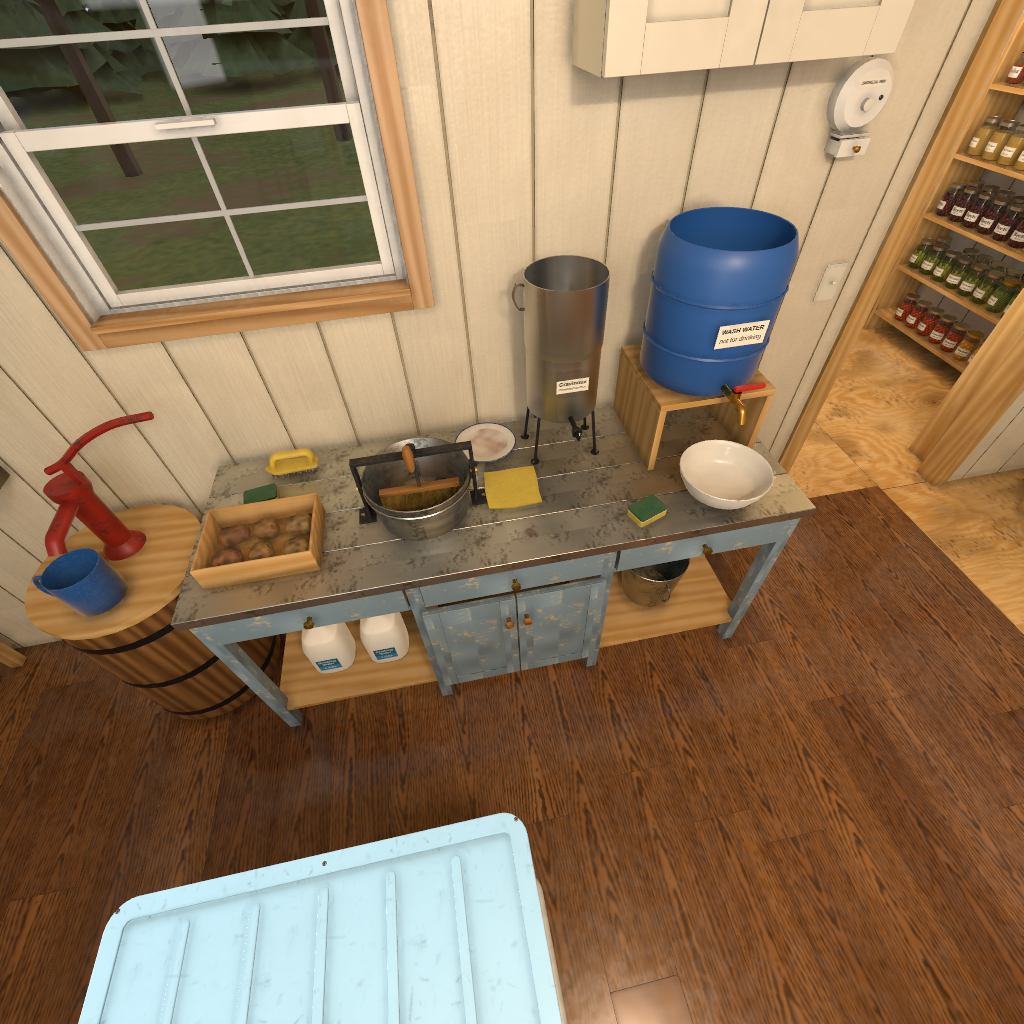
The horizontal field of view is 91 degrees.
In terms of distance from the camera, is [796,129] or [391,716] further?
[391,716]

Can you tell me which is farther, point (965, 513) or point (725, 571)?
point (965, 513)

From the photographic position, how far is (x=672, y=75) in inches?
44.33

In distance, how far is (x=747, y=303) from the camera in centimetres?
118.2

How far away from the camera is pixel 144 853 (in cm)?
160.6

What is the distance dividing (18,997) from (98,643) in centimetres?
99.4

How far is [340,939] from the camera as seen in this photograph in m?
0.566

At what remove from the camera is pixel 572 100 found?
112.4cm

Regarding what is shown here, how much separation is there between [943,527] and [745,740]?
153.7 centimetres

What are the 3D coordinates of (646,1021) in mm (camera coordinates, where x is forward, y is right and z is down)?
(1309, 352, 1333)

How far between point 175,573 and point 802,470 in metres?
2.823

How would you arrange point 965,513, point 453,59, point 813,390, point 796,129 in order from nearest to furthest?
point 453,59, point 796,129, point 813,390, point 965,513

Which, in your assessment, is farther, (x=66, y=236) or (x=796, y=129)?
(x=796, y=129)

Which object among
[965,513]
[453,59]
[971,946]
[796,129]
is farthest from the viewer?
[965,513]

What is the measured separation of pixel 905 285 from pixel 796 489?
2.998 metres

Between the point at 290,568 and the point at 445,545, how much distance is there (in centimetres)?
40.7

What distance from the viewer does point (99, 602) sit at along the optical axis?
4.510 ft

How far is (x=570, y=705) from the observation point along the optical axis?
1868mm

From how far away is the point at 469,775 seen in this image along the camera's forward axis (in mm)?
1721

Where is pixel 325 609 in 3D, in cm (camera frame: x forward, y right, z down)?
(134.0, -50.0, 26.1)

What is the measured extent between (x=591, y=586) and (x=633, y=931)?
0.985m

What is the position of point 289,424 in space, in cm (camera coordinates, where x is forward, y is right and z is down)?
(158.9, -70.7, -27.8)

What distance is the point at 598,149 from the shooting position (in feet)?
3.947
